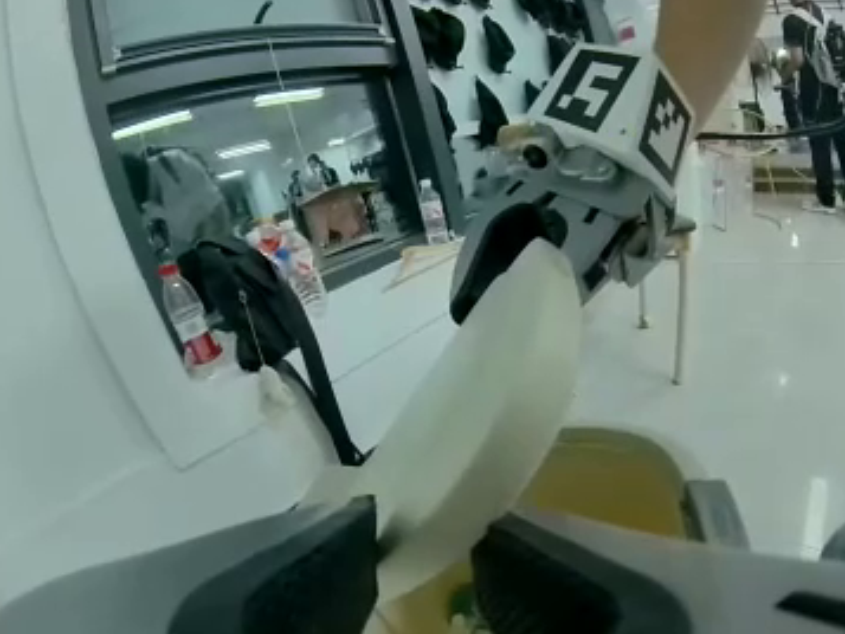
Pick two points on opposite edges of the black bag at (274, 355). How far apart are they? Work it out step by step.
Real size ≈ 13.5 cm
Endpoints: (249, 371), (311, 332)
Apparent size = √((311 - 249)² + (371 - 332)²) = 73 px
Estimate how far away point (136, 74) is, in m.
0.595
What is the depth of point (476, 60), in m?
1.369
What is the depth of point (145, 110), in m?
0.680
